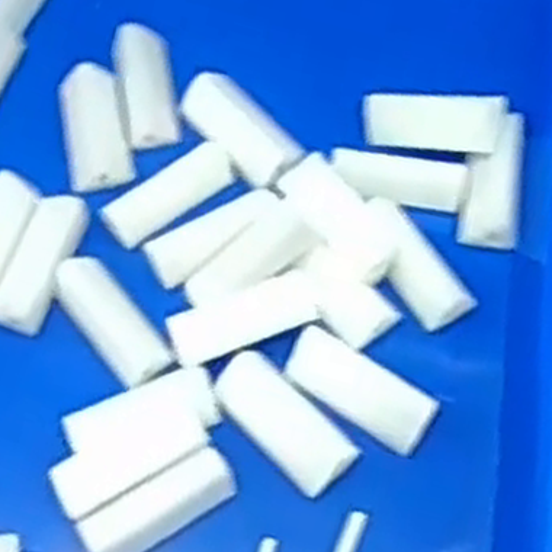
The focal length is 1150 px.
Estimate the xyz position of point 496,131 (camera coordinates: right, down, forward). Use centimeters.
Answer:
(7.5, -5.0, 39.7)

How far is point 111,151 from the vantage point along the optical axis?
0.41 meters

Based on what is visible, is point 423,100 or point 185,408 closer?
point 185,408

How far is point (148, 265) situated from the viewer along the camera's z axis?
1.285 feet

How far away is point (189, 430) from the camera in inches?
14.06

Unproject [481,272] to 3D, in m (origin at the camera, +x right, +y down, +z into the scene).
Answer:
(0.069, -0.002, 0.392)

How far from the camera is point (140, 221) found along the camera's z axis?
395 millimetres

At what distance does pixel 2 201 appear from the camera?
388mm

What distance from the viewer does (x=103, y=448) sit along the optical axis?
0.35m

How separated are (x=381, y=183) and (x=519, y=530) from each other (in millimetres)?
122

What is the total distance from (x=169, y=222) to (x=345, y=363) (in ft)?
0.26

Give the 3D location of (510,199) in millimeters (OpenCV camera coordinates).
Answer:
(79, -26, 393)

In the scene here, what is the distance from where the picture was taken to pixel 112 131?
1.353ft

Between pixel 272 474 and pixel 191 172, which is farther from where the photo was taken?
pixel 191 172

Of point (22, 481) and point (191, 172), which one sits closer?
point (22, 481)

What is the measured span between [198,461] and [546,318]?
0.12 m

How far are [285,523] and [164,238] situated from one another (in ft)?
0.33

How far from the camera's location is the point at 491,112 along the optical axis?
397 millimetres

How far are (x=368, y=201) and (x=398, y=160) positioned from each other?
2.7 centimetres

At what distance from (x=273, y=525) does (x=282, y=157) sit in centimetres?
12.4

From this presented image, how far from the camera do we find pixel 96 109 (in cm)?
41.3
